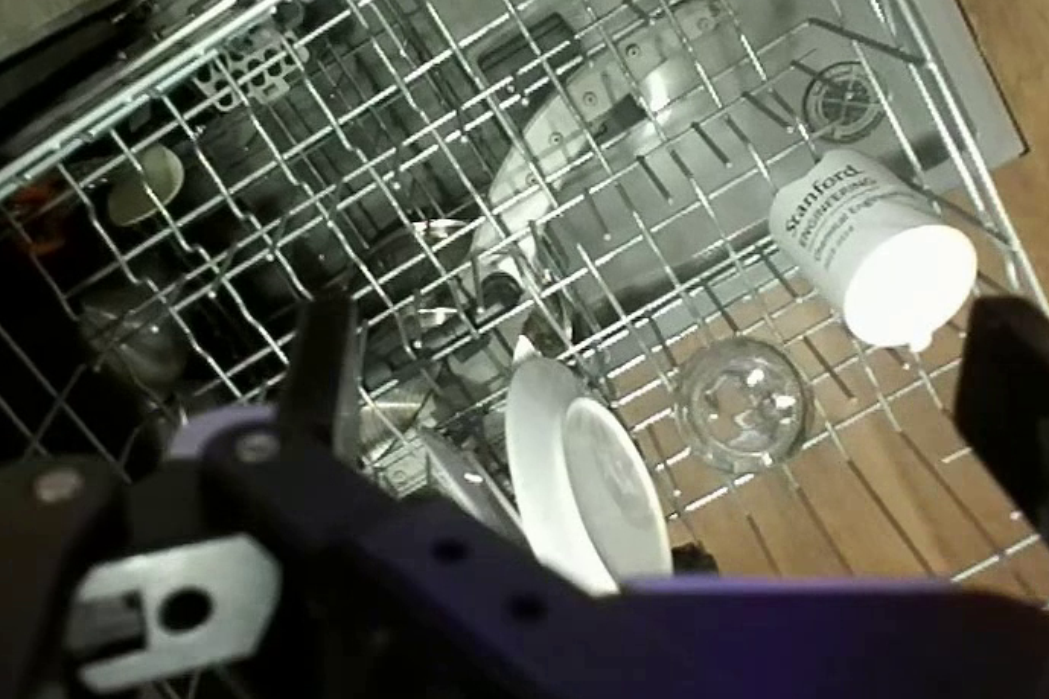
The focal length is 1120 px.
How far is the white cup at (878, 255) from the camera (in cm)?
63.8
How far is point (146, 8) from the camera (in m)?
1.038
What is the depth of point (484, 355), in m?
0.786
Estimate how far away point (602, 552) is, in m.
0.626
